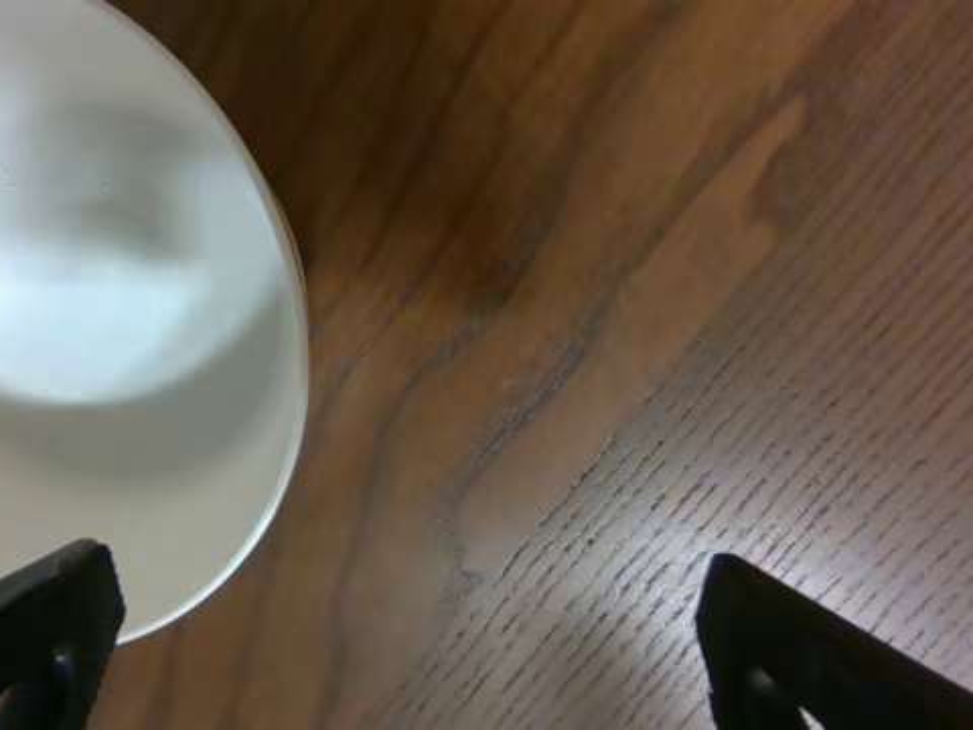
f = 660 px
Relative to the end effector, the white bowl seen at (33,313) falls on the left.
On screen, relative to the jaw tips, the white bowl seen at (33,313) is higher.
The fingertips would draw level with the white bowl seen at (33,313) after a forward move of 3 inches.
